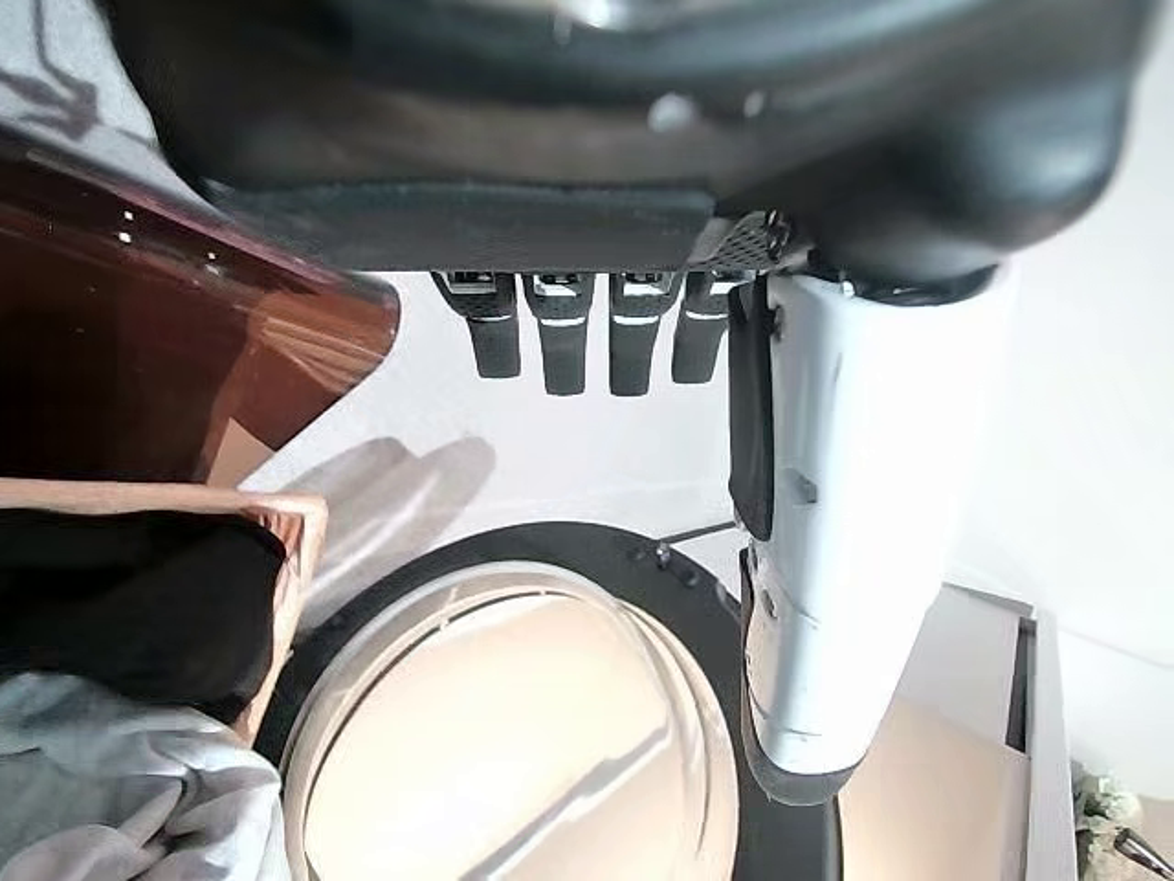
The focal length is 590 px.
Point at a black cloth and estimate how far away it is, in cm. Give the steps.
Position in the image: (149, 604)
Edge pixels: (136, 700), (143, 513)
Size in the image = sqrt((143 - 136)^2 + (700 - 513)^2) = 187 px
Physical size ≈ 7.2 cm
Distance = focal length * physical size / size in the image = 590 * 7.2 / 187 = 22.7 cm
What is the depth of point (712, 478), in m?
1.385
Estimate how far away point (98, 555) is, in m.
0.213
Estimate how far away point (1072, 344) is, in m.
1.019
